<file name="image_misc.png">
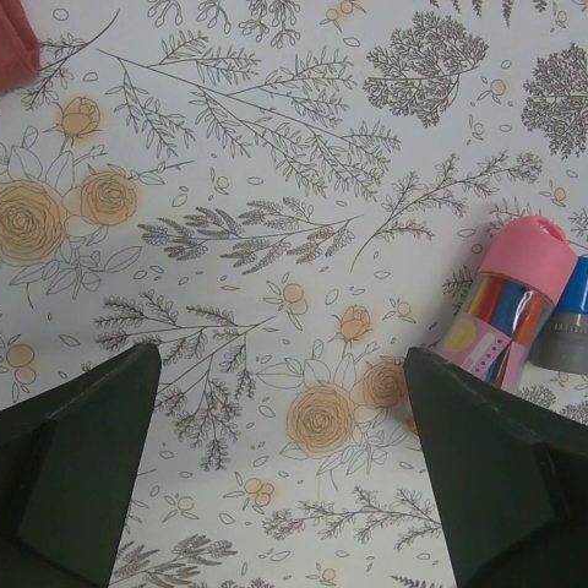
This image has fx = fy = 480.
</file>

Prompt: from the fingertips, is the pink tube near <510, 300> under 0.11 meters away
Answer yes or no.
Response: No.

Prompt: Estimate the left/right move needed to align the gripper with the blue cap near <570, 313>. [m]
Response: 0.157 meters right.

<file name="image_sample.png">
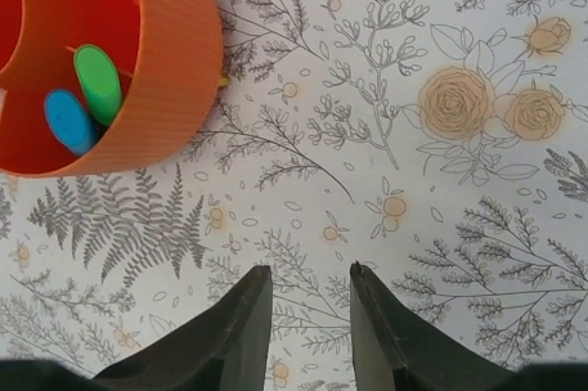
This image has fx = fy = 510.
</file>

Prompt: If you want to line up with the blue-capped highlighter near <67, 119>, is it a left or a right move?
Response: Left.

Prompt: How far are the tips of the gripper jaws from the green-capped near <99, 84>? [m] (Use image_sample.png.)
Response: ~0.133 meters.

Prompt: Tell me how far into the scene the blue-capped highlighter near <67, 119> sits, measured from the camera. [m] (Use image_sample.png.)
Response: ~0.217 meters.

